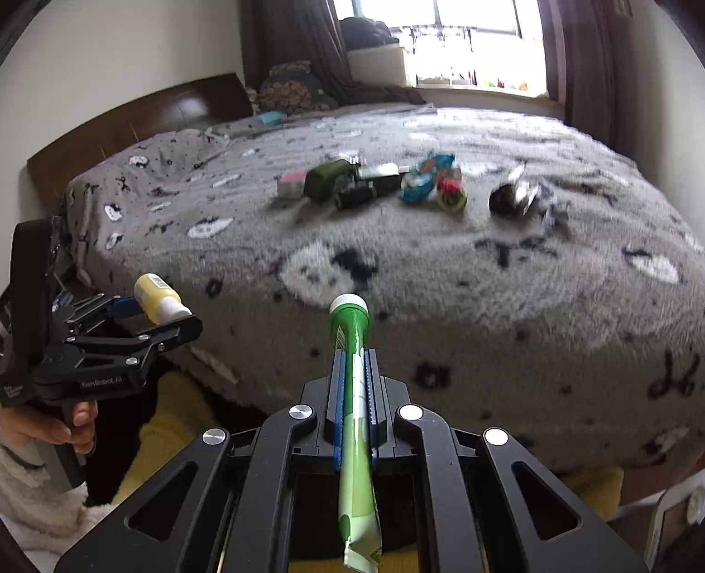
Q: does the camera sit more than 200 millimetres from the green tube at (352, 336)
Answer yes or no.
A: No
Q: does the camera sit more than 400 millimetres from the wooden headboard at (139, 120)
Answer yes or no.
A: Yes
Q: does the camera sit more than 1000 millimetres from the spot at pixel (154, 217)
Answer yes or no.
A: No
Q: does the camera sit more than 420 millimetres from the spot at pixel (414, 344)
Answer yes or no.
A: No
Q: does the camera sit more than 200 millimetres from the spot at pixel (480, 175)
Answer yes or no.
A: Yes
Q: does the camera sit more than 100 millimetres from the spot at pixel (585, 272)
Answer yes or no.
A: Yes
